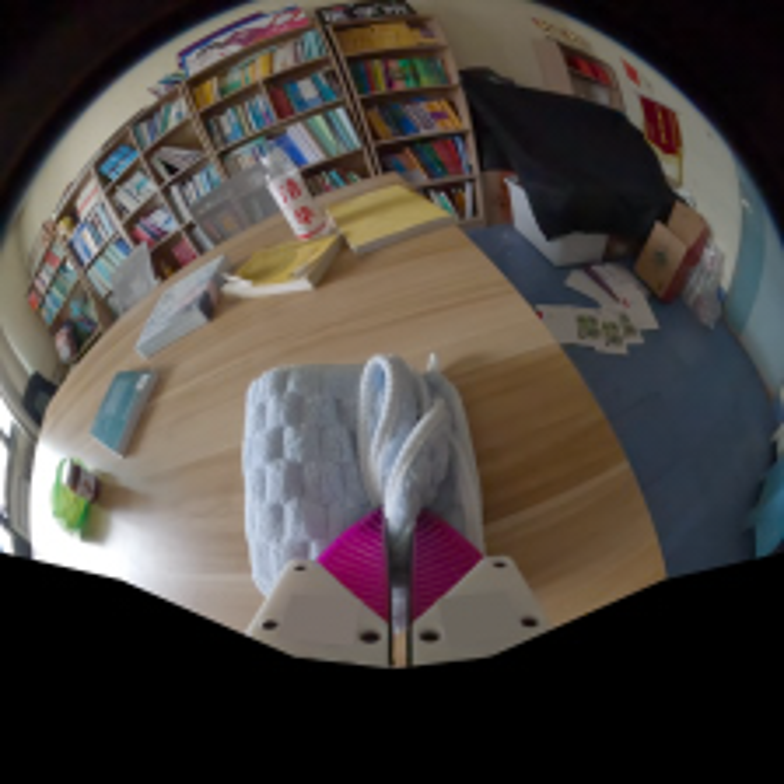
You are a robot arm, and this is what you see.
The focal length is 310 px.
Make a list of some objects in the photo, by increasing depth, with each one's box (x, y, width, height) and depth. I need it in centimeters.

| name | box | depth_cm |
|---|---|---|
| yellow book | [224, 234, 119, 64] | 46.0 |
| white bottle | [262, 147, 70, 95] | 46.6 |
| thick grey book | [136, 256, 92, 101] | 48.0 |
| yellow book | [326, 186, 129, 70] | 50.8 |
| white box | [504, 175, 105, 91] | 128.8 |
| wooden bookshelf | [182, 24, 192, 154] | 145.5 |
| cardboard box | [480, 172, 34, 52] | 160.8 |

